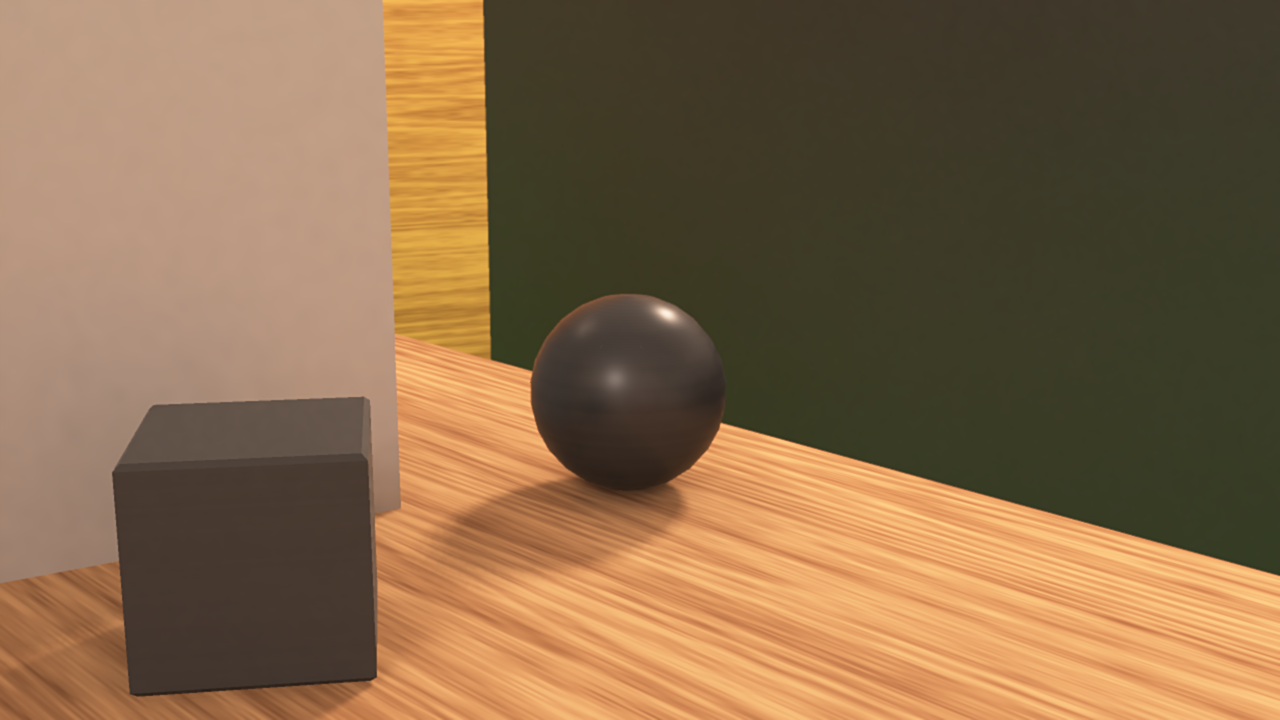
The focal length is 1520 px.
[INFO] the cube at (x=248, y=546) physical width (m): 0.044
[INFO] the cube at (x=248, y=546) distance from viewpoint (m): 0.267
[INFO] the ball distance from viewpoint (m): 0.361
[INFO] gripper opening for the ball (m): 0.048
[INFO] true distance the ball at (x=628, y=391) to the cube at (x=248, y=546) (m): 0.118
